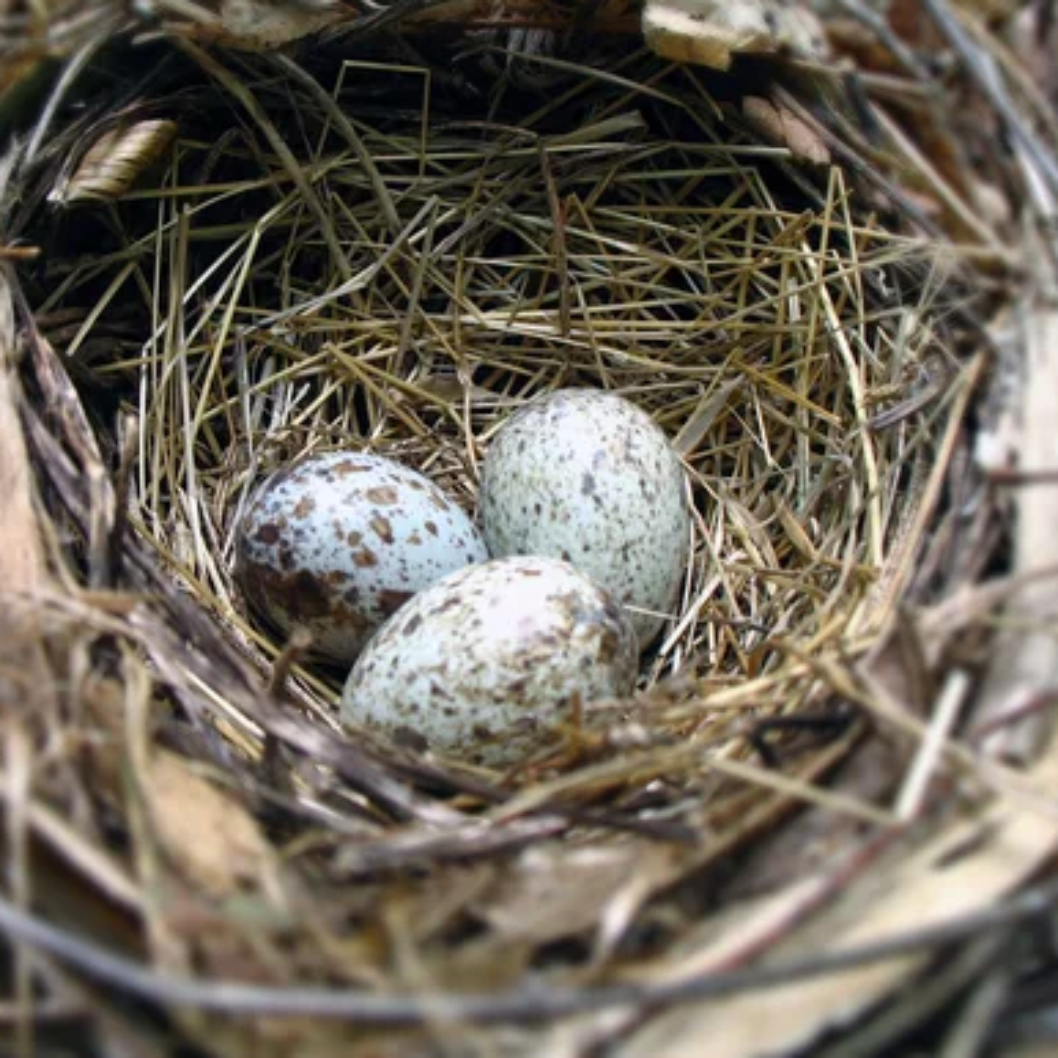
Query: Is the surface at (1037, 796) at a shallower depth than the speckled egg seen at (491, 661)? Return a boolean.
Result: true
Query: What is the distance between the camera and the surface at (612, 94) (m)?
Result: Close to 0.14 m.
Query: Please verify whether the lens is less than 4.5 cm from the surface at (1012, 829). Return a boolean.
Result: false
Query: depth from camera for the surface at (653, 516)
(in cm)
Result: About 13 cm from the camera.
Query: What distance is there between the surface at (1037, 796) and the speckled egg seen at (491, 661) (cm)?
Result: Close to 4 cm.
